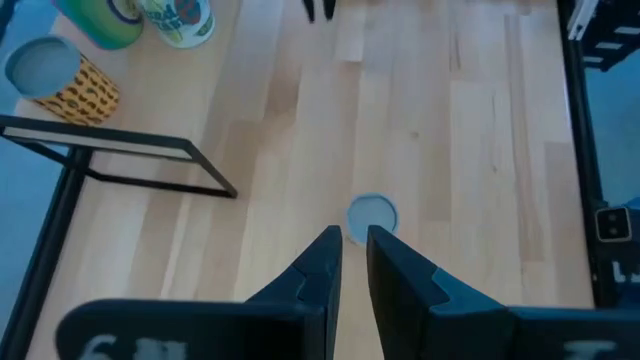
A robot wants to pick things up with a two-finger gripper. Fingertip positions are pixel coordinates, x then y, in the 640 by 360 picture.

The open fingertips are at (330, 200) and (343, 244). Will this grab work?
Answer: No

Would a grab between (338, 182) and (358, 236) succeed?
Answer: No

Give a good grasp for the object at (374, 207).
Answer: [[345, 200], [394, 238]]

